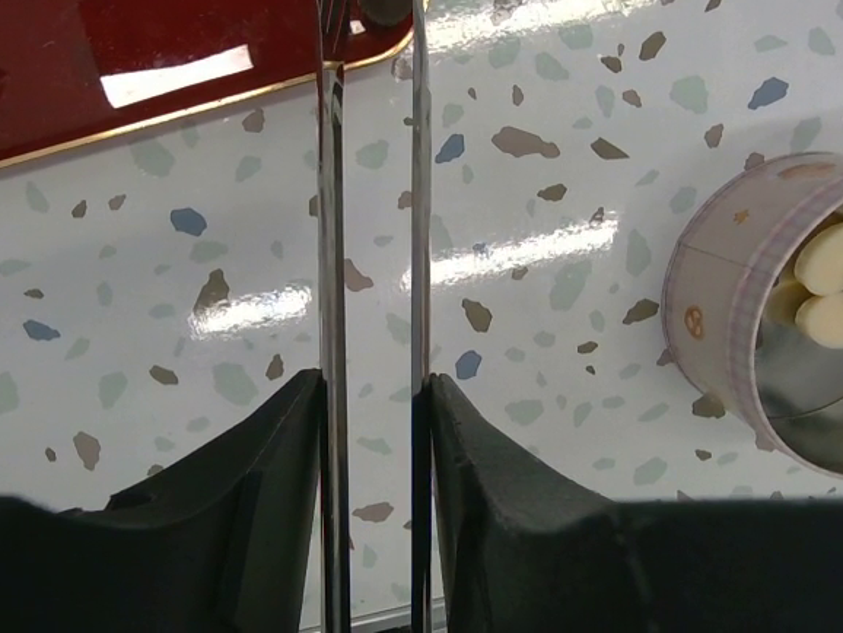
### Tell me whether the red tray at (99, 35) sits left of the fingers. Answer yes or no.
Yes.

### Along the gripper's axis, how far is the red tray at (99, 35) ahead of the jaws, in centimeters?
14.7cm.

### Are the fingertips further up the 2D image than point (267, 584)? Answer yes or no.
Yes.

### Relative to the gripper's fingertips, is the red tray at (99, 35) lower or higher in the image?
Higher.

